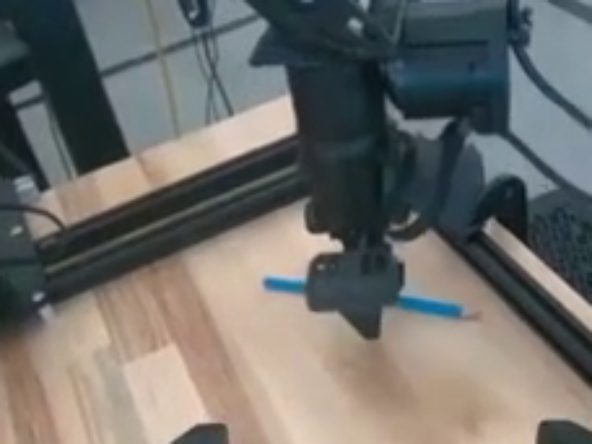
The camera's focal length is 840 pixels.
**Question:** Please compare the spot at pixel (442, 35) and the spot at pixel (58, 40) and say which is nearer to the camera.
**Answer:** The spot at pixel (442, 35).

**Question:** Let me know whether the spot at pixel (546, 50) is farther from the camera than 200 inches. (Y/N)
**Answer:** N.

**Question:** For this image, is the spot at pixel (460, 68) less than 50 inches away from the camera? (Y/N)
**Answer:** Y.

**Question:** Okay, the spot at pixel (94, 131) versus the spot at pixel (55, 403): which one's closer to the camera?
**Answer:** The spot at pixel (55, 403).

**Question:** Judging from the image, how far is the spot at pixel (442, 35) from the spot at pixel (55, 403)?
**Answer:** 14.8 inches.

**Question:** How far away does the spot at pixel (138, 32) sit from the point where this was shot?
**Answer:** 116.8 inches.

